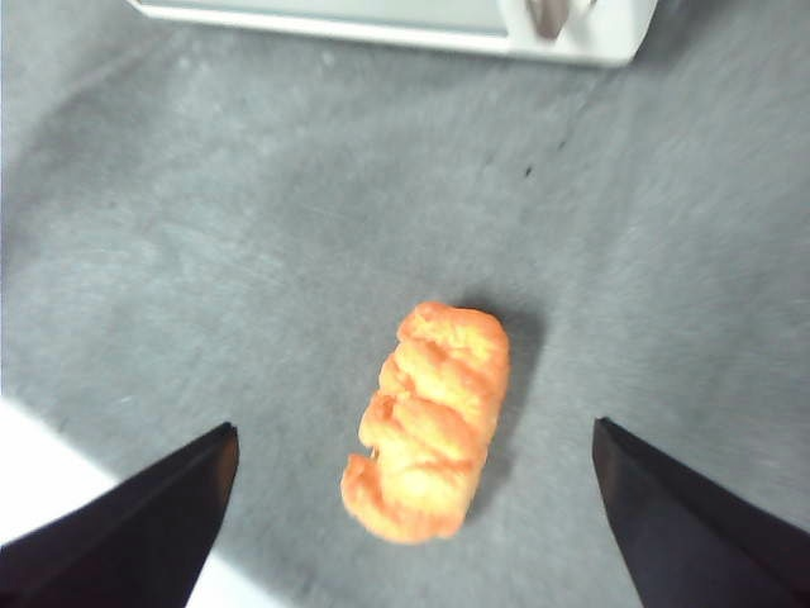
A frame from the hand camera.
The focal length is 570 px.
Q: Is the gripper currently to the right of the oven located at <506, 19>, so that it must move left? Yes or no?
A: no
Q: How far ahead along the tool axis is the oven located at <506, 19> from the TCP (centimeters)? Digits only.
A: 20.8
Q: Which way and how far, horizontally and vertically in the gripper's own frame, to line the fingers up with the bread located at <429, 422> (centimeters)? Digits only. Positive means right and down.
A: 0.6, 6.5
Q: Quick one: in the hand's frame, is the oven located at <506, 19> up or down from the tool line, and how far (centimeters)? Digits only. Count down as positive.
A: -10.0
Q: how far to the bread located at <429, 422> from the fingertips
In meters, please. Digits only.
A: 0.125
